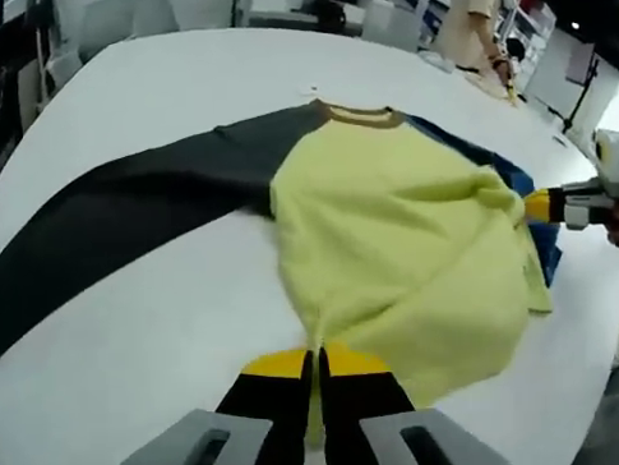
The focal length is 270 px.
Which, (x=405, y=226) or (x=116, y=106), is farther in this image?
(x=116, y=106)

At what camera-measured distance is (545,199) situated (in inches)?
8.16

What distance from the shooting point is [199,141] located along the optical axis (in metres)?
0.243

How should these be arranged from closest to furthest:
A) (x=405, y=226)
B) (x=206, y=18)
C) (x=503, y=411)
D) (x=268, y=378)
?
(x=268, y=378)
(x=503, y=411)
(x=405, y=226)
(x=206, y=18)

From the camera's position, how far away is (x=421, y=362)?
0.126 m

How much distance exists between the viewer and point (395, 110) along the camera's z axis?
14.65 inches

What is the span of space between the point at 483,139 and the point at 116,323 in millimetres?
583

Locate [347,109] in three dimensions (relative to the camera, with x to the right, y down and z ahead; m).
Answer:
(0.052, -0.170, 0.344)

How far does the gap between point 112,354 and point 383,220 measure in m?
0.220

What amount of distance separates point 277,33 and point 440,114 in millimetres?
573

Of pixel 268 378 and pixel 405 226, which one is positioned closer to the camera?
pixel 268 378

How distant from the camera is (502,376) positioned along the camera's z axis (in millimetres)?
145

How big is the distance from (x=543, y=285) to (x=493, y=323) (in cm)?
14.6

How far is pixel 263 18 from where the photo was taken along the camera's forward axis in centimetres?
145.2

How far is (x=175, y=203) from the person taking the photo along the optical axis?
191 millimetres

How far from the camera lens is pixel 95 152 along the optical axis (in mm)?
214

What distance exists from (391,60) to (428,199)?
67.7cm

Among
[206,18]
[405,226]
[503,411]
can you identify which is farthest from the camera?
[206,18]

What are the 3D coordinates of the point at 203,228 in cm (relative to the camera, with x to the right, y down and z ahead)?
(-7.7, -0.3, 18.5)

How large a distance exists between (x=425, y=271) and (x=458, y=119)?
0.429 m

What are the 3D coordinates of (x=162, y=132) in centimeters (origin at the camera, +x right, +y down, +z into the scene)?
(-16.1, -10.8, 25.0)

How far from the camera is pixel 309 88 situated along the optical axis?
37.9 centimetres

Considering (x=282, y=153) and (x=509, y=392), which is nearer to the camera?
(x=509, y=392)
